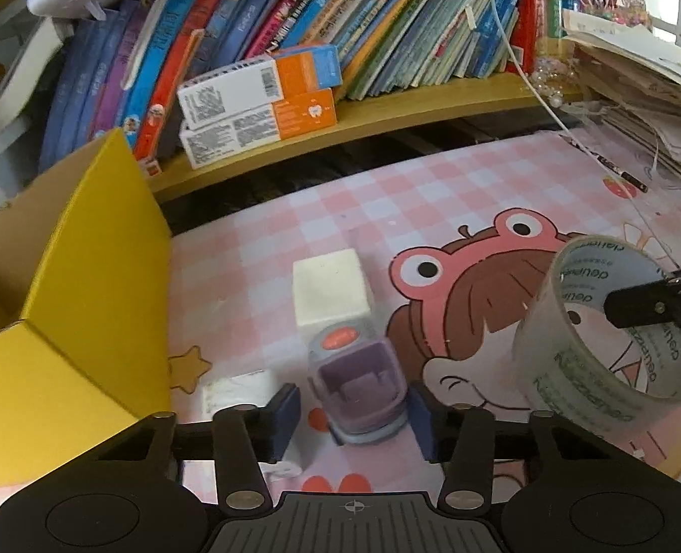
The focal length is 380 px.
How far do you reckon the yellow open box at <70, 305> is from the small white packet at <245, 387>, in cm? 9.3
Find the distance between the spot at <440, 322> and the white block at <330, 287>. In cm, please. 6.7
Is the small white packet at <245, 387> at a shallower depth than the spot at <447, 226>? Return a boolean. true
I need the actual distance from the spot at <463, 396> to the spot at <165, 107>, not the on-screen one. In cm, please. 36.8
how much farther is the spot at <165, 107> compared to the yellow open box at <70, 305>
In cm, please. 19.3
